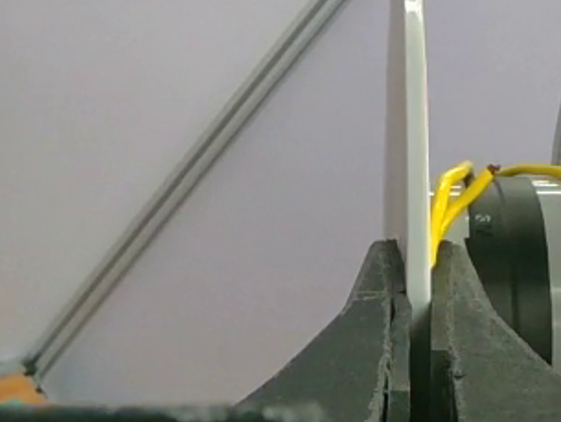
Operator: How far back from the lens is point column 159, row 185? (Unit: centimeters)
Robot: Approximately 109.9 centimetres
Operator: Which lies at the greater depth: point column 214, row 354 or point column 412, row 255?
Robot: Point column 214, row 354
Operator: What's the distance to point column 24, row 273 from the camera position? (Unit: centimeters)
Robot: Approximately 103.6 centimetres
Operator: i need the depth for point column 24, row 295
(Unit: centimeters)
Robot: Approximately 107.3 centimetres
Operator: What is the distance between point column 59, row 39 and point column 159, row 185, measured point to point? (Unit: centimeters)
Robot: Approximately 34.1 centimetres
